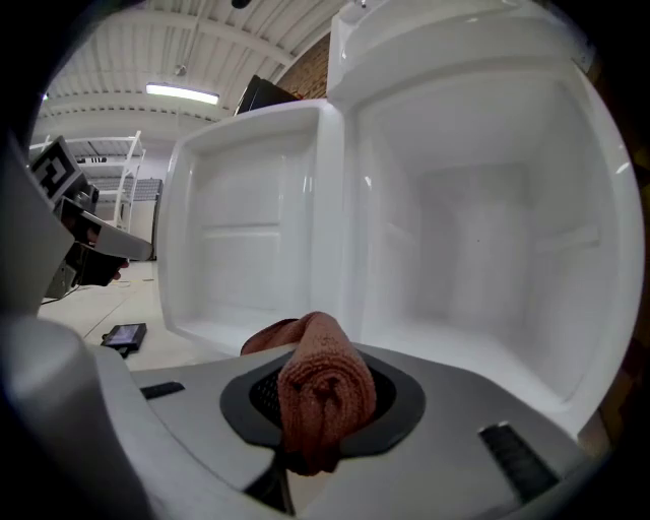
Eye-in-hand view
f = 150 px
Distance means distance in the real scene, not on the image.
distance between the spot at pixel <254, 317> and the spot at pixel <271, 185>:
18.8cm
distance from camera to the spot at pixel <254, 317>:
20.3cm
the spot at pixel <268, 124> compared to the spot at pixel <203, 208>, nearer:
The spot at pixel <268, 124>
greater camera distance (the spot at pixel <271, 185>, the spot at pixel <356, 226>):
The spot at pixel <271, 185>
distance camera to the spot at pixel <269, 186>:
19.0cm
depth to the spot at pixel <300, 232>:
18.5cm
